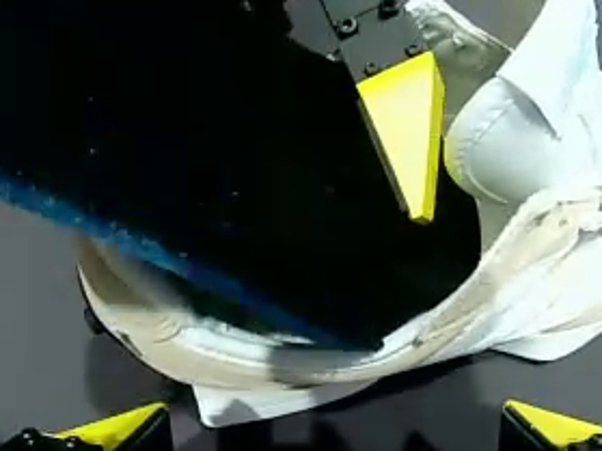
Q1. Please determine how far apart the surface at (87, 326) and the surface at (505, 113) are. Round it. Tell me briefly.
A1. Best guess: 20 cm.

Q2. Based on this photo, what's the distance between the surface at (106, 370) and the surface at (229, 324)? Round it. Tell me briefly.
A2. Around 12 cm.

Q3. Say the depth of the surface at (106, 370). Round it. Answer in a sentence.
A3. That's 20 cm.

Q4. What's nearer the camera in this picture, the surface at (229, 324) or the surface at (505, 113)? Tell me briefly.
A4. The surface at (505, 113).

Q5. What's the distance to the surface at (87, 326) from the camera position? Round it. Tell me briefly.
A5. Somewhere near 21 cm.

Q6. Roughly how far is the surface at (406, 46) from the surface at (510, 178) in the actual scene? Round it. Answer in a sentence.
A6. I'd say 4 cm.

